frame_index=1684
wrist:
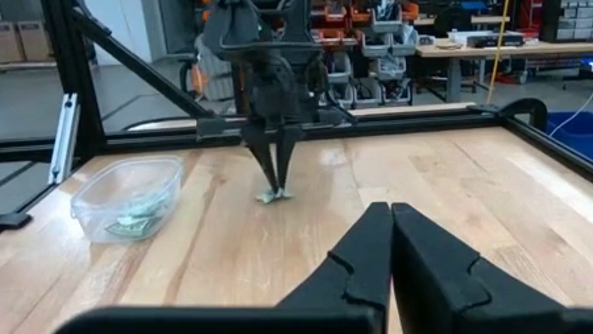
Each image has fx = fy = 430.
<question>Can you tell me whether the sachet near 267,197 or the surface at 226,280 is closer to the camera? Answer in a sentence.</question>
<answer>Of the sachet near 267,197 and the surface at 226,280, nearest the camera position is the surface at 226,280.</answer>
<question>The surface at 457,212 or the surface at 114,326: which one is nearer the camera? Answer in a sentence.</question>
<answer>Out of the surface at 457,212 and the surface at 114,326, closest to the camera is the surface at 114,326.</answer>
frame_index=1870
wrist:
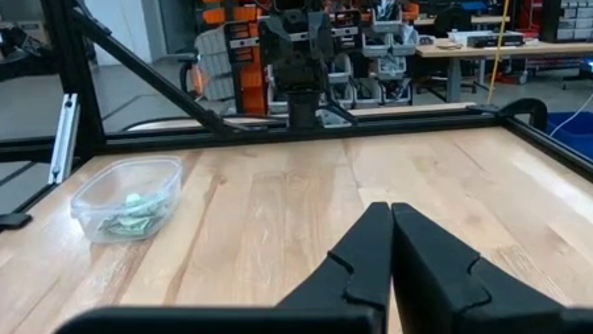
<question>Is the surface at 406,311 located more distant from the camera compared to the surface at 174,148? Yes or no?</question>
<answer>No</answer>
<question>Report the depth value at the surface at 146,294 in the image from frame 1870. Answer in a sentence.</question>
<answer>The camera sees the surface at 146,294 in the image from frame 1870 at a depth of 38.8 cm.</answer>
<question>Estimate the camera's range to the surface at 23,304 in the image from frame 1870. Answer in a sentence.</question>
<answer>The surface at 23,304 in the image from frame 1870 is at a depth of 39.2 cm.</answer>
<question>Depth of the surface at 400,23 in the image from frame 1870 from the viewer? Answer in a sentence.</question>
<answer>The distance between the lens and the surface at 400,23 in the image from frame 1870 is 209.1 cm.</answer>
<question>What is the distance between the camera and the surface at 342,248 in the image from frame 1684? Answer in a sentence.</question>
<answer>In camera coordinates, the surface at 342,248 in the image from frame 1684 has a depth of 7.7 cm.</answer>
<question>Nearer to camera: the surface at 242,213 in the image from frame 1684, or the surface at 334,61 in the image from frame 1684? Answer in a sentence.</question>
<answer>When the surface at 242,213 in the image from frame 1684 and the surface at 334,61 in the image from frame 1684 are compared by distance to the camera, the closer is the surface at 242,213 in the image from frame 1684.</answer>
